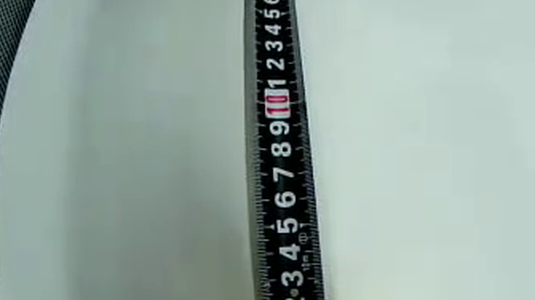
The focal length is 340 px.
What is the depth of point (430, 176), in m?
0.143
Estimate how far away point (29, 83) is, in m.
0.157
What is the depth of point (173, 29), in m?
0.163
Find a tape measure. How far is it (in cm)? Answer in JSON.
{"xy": [286, 233], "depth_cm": 12.4}
